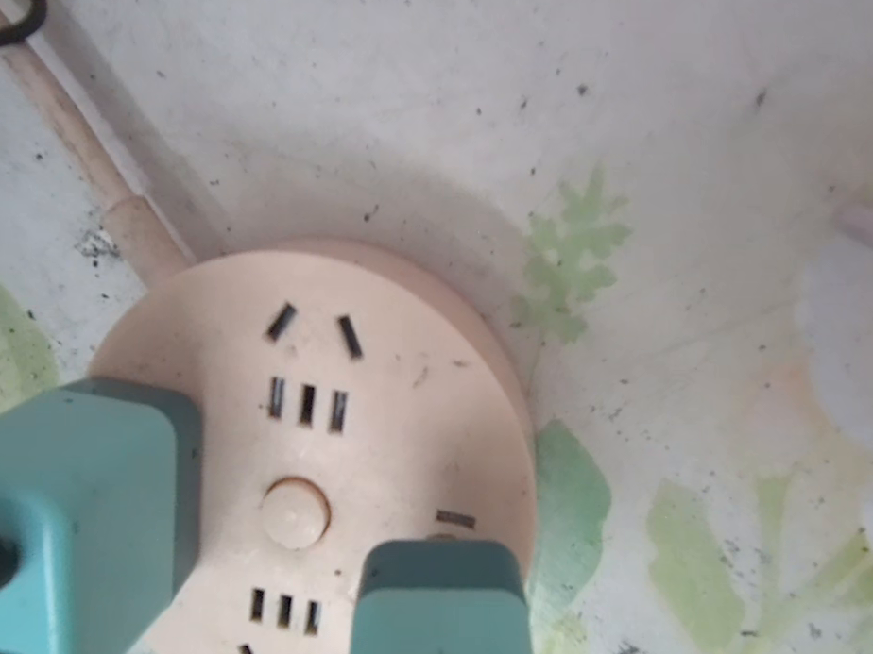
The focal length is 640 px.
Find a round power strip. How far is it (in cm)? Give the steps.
Position in the image: (349, 377)
Edge pixels: (201, 505), (531, 437)
Size in pixels = √((531 − 201)² + (505 − 437)²) = 337 px
Actual size ≈ 6.9 cm
Distance from the camera = focal length × actual size ÷ size in pixels = 640 × 6.9 ÷ 337 = 13.1 cm
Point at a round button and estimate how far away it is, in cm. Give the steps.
Position in the image: (299, 515)
Edge pixels: (270, 488), (320, 538)
Size in pixels = √((320 − 270)² + (538 − 488)²) = 71 px
Actual size ≈ 1.4 cm
Distance from the camera = focal length × actual size ÷ size in pixels = 640 × 1.4 ÷ 71 = 12.6 cm
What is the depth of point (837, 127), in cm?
12.7
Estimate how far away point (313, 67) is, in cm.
13.4
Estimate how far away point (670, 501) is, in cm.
15.4
